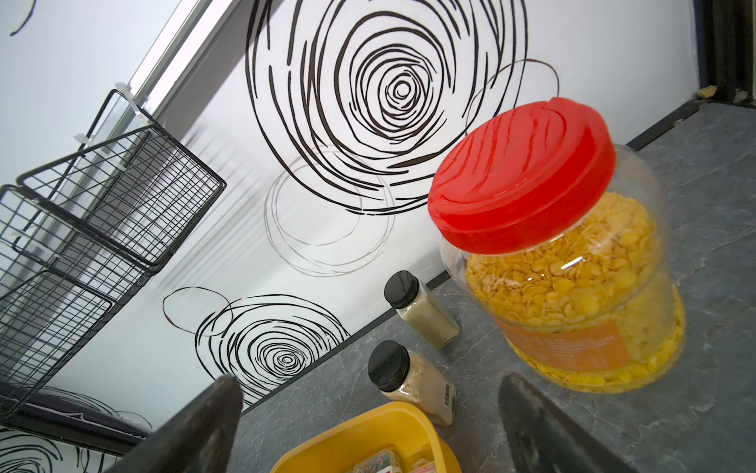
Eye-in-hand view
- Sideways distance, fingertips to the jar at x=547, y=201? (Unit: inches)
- right 3.4 inches
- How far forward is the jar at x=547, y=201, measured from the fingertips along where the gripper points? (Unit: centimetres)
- about 6.3 centimetres
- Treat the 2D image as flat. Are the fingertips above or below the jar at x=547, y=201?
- below
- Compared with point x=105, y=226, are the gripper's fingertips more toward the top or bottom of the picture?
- bottom
